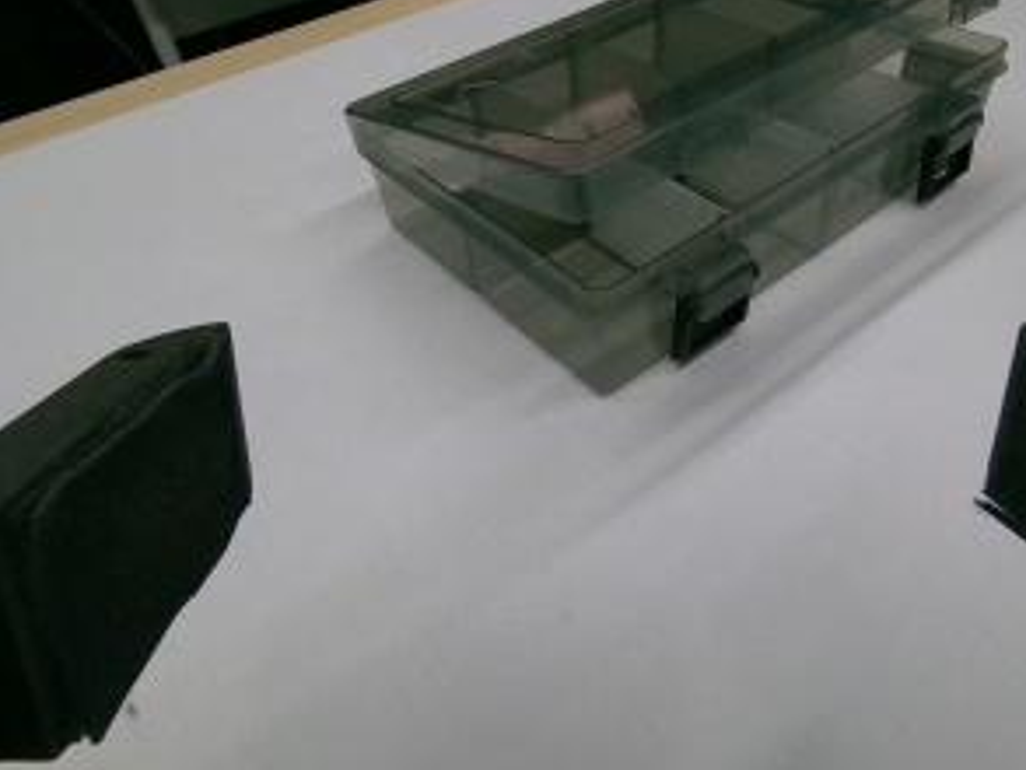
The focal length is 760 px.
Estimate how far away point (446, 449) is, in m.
0.211
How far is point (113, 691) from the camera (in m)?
0.068
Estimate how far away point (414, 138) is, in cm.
23.7
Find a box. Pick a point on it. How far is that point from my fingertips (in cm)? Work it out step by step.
Where the fingertips would meet: pixel (634, 363), depth ≈ 11.2 cm
Box: pixel (642, 155), depth ≈ 18.9 cm
Ahead = object depth − fingertip depth = 18.9 − 11.2 = 7.7 cm
Right of the fingertips ≈ 0.9 cm
Down from the fingertips ≈ -5.0 cm
Total distance = √(ahead² + right² + down²) = √(7.7² + 0.9² + (-5.0)²) = 9.2 cm
